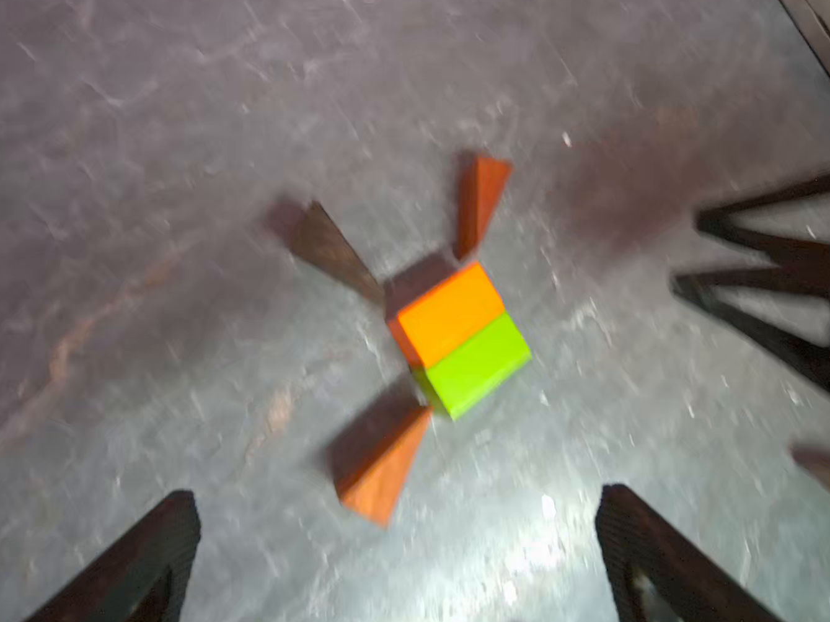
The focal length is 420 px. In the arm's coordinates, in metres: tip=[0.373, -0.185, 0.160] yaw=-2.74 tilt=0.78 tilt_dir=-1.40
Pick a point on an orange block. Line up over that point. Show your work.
Orange block: at (462, 303)
Going straight down, the gripper lands at: (342, 446)
Gap right in the image ≈ 0.063 m
Gap up in the image ≈ 0.072 m
Image right, in the arm's axes = (cos(yaw), sin(yaw)) = (cos(-2.74), sin(-2.74)) = (-0.920, -0.391)
Image up, in the arm's axes = (-sin(yaw), cos(yaw)) = (0.391, -0.920)
Move = gap right · image right + gap up · image up = 0.063 · (-0.920, -0.391) + 0.072 · (0.391, -0.920) = (-0.030, -0.091) m
Target = tip + move = (0.373, -0.185) + (-0.030, -0.091) = (0.343, -0.276) m
Length of the move = √((-0.030)² + (-0.091)²) = 0.096 m
Lined up already (within 0.02 m)? 0.096 ≥ 0.02, so no
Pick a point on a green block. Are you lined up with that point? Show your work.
Green block: at (466, 376)
Going straight down, the gripper lands at: (342, 446)
Gap right in the image ≈ 0.064 m
Gap up in the image ≈ 0.034 m
Image right, in the arm's axes = (cos(yaw), sin(yaw)) = (cos(-2.74), sin(-2.74)) = (-0.920, -0.391)
Image up, in the arm's axes = (-sin(yaw), cos(yaw)) = (0.391, -0.920)
Move = gap right · image right + gap up · image up = 0.064 · (-0.920, -0.391) + 0.034 · (0.391, -0.920) = (-0.046, -0.056) m
Target = tip + move = (0.373, -0.185) + (-0.046, -0.056) = (0.327, -0.241) m
Length of the move = √((-0.046)² + (-0.056)²) = 0.072 m
Lined up (within 0.02 m)? 0.072 ≥ 0.02, so no
